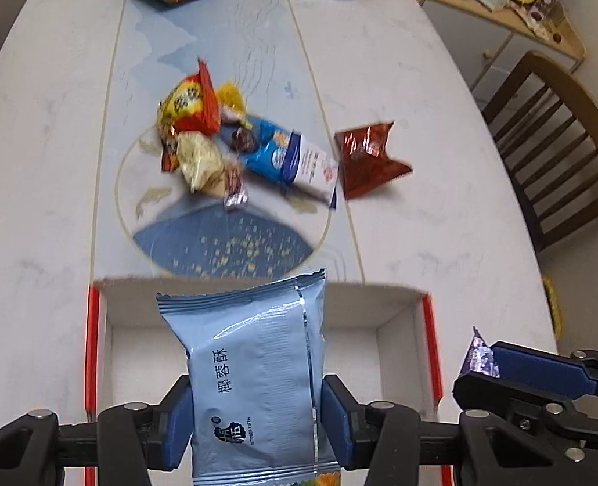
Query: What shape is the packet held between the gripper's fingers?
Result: It is roughly rectangular and a little puffed up.
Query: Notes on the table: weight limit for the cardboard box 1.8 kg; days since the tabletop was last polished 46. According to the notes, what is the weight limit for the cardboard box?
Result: 1.8 kg
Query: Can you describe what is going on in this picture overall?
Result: A gripper holds a light blue snack packet above an open white box with red sides on a pale table. Further back on the table is a small pile of colourful wrapped snacks with a reddish packet beside it. A wooden chair stands at the right.
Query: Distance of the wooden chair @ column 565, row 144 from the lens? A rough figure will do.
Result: 1021 millimetres, roughly.
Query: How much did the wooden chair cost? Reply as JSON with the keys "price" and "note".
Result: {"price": null, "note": "The photo doesn't show what the chair cost, so I can't tell."}
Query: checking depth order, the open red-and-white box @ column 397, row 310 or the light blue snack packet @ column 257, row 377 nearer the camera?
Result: the light blue snack packet
